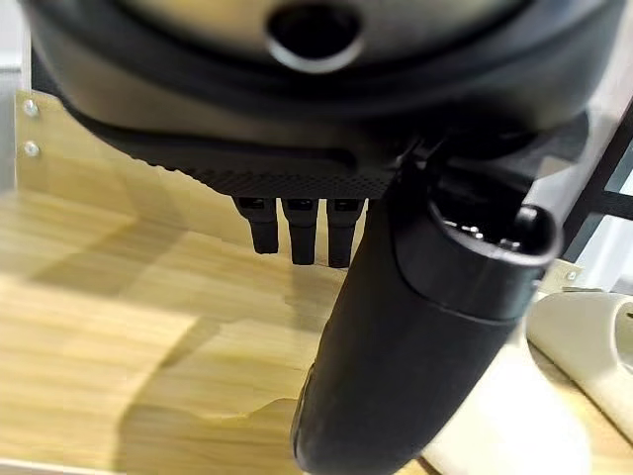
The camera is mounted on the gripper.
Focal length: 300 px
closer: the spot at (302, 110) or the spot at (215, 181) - The spot at (302, 110).
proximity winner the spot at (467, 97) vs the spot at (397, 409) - The spot at (467, 97).
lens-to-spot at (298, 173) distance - 67 mm.
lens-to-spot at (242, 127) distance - 52 mm.
